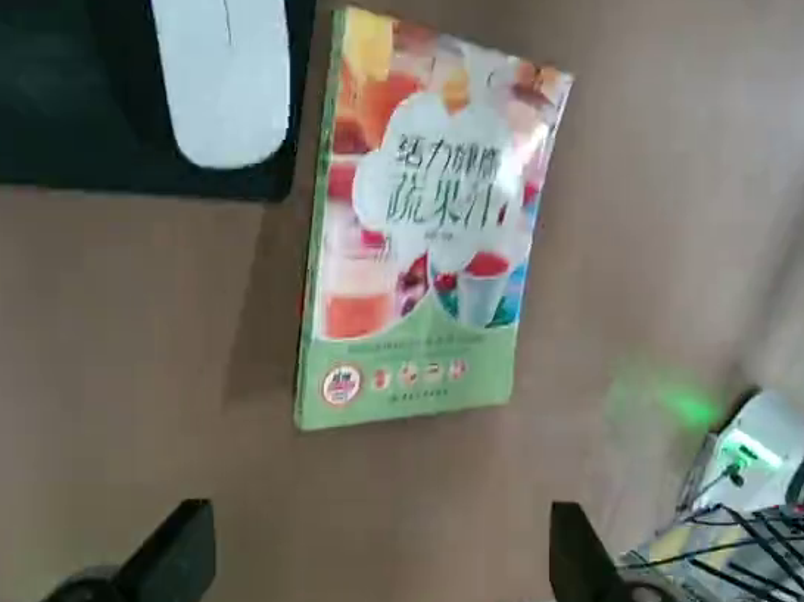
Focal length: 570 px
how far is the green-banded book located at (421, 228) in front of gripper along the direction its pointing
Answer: ~22.0 centimetres
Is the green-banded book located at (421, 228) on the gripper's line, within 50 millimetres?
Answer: no
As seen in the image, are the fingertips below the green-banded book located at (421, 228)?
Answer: yes
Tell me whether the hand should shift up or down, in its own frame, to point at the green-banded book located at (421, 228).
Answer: up
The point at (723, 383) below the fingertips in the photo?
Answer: no
